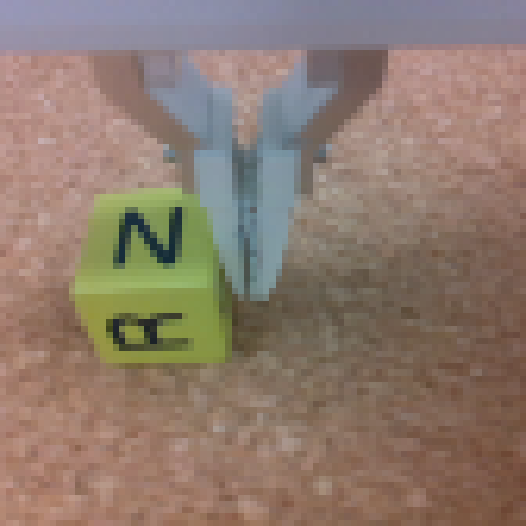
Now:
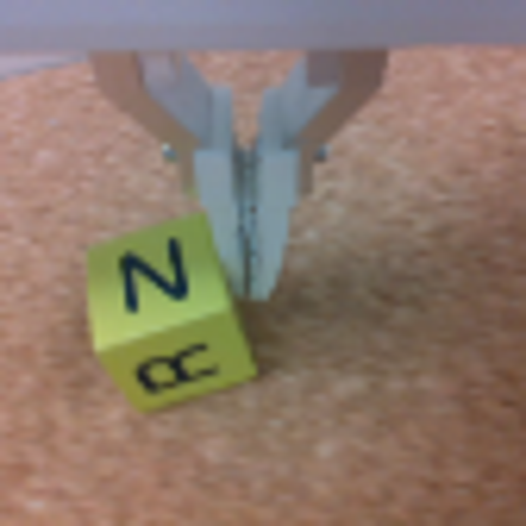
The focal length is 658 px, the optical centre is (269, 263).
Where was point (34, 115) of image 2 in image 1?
out of view
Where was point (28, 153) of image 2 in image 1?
out of view
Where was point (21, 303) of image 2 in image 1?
out of view
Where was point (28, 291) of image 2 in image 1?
out of view
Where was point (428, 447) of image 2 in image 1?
[89, 414]
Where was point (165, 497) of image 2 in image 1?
out of view
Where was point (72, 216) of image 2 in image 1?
out of view
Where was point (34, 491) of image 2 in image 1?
out of view
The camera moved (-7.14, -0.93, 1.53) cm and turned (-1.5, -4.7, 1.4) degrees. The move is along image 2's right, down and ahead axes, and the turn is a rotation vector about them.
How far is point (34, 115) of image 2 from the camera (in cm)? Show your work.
Same point in image 1: out of view, so can't triangulate
Estimated depth: about 27.9 cm
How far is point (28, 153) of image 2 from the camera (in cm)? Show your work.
Same point in image 1: out of view, so can't triangulate
Estimated depth: about 26.3 cm
